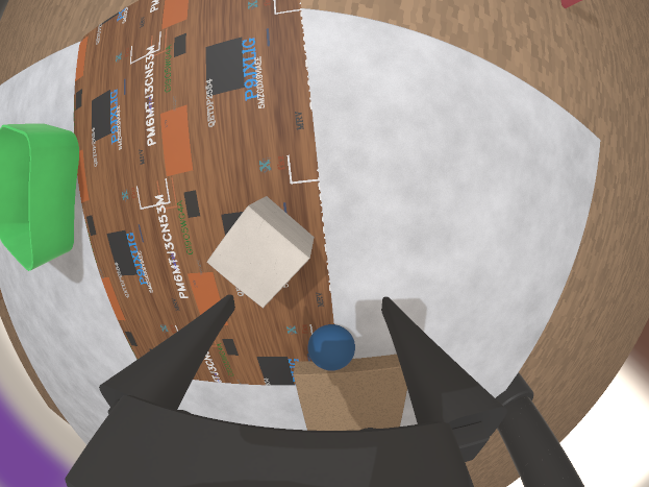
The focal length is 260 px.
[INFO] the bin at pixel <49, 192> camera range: 15.7cm
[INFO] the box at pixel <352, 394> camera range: 24.0cm
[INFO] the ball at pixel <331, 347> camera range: 20.0cm
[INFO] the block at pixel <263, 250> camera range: 16.2cm
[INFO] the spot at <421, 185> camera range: 19.7cm
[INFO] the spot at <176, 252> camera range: 21.8cm
